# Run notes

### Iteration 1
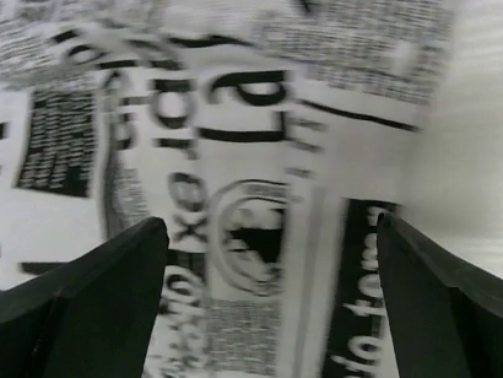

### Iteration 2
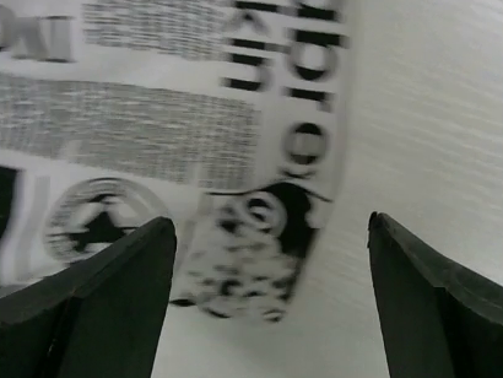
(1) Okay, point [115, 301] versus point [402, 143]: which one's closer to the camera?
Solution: Of point [402, 143] and point [115, 301], the one nearer the lens is point [115, 301].
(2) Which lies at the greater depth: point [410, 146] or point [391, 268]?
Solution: Ranking point [410, 146] and point [391, 268] by depth, the farther comes out as point [410, 146].
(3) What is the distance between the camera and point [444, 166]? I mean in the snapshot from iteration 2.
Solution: Relative to the camera, point [444, 166] sits at a depth of 7.8 inches.
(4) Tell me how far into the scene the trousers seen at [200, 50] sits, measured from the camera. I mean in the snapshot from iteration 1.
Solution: The camera is separated from the trousers seen at [200, 50] by 6.2 inches.
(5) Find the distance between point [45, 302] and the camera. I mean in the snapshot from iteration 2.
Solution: Along the camera's viewing axis, point [45, 302] is 3.4 inches out.
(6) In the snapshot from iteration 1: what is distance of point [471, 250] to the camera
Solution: The camera sees point [471, 250] at a depth of 6.4 inches.
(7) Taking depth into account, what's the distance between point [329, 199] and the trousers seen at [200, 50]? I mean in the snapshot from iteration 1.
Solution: Going straight from point [329, 199] to the trousers seen at [200, 50] covers 2.6 inches.
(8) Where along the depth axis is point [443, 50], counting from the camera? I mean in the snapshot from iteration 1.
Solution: Point [443, 50] lies at roughly 5.7 inches from the camera.
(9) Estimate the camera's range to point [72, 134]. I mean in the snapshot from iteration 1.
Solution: The camera is separated from point [72, 134] by 7.0 inches.
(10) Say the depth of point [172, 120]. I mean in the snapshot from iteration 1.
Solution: The range from the camera to point [172, 120] is 6.6 inches.
